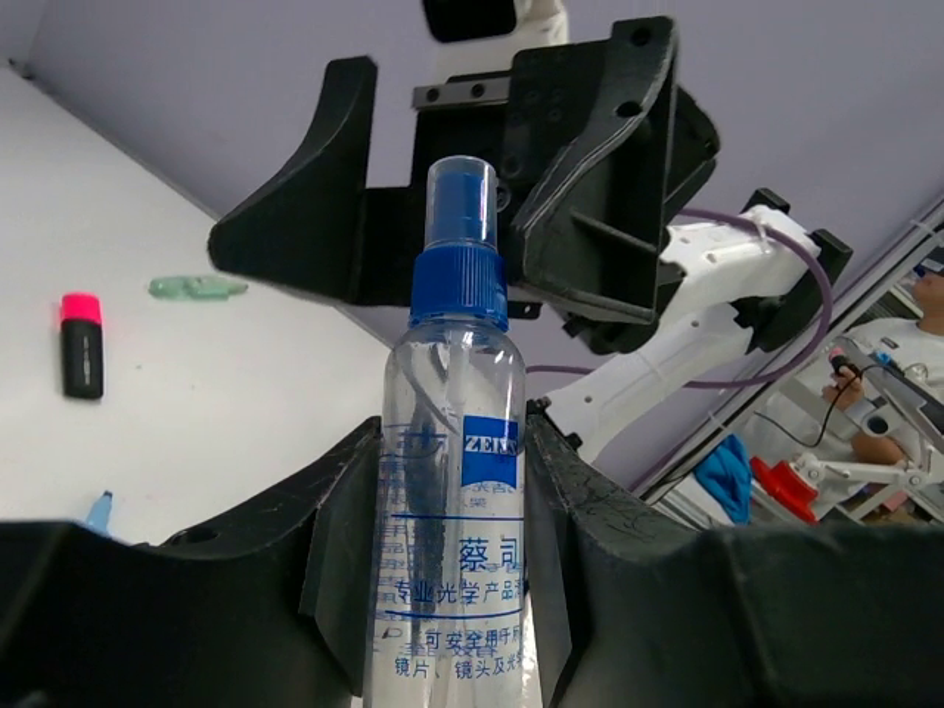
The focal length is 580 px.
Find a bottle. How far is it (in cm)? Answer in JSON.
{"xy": [444, 637], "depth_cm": 10.7}
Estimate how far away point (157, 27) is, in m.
0.722
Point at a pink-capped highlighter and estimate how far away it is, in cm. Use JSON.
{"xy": [80, 313], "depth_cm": 45.3}
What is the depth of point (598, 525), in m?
0.076
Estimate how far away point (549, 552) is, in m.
0.082
